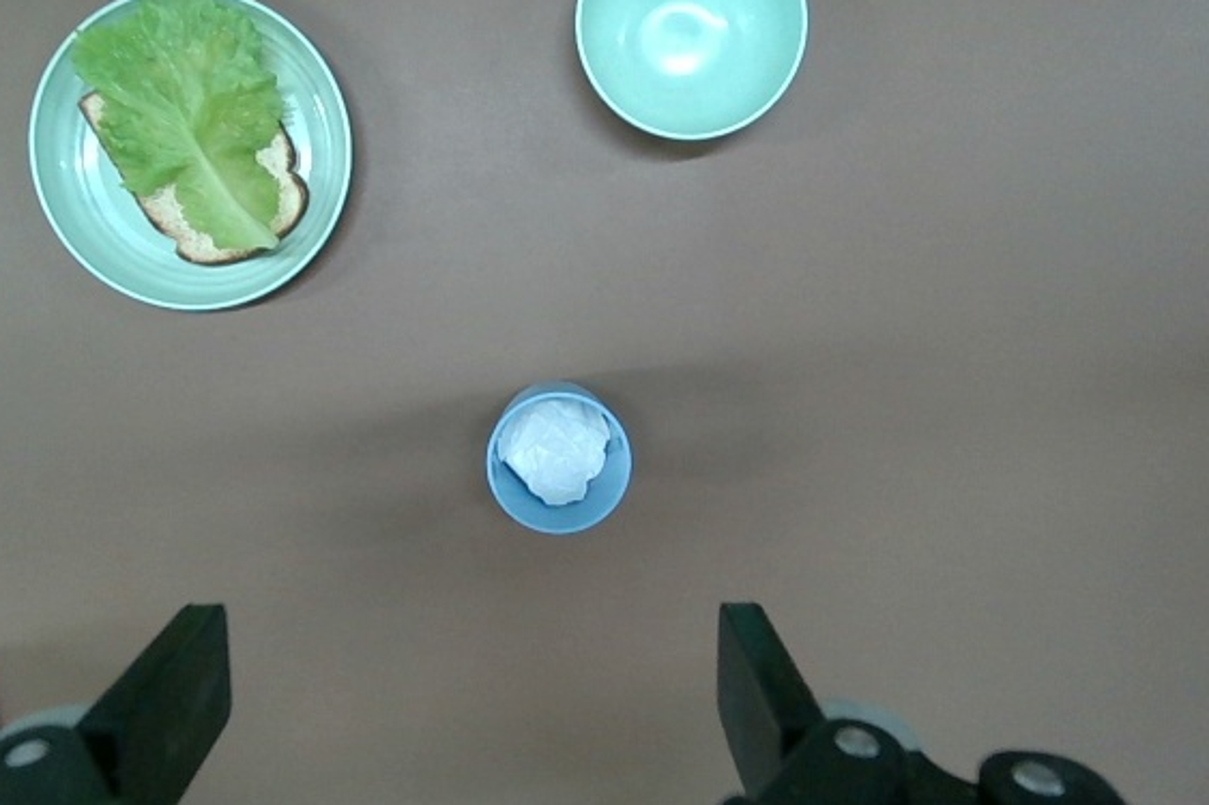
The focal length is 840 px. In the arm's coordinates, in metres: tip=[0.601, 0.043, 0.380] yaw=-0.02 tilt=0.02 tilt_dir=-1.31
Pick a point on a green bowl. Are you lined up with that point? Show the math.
Green bowl: pixel (690, 18)
Where the gripper would land: (510, 338)
Offset right in the image ≈ 0.118 m
Offset up in the image ≈ 0.203 m
Image right, in the arm's axes = (cos(yaw), sin(yaw)) = (cos(-0.02), sin(-0.02)) = (1.000, -0.020)
Image up, in the arm's axes = (-sin(yaw), cos(yaw)) = (0.020, 1.000)
Move = offset right × image right + offset up × image up = 0.118 × (1.000, -0.020) + 0.203 × (0.020, 1.000) = (0.122, 0.201) m
Target = tip + move = (0.601, 0.043) + (0.122, 0.201) = (0.723, 0.244) m
Distance to move = √(0.122² + 0.201²) = 0.235 m
Lined up (within 0.02 m)? 0.235 ≥ 0.02, so no
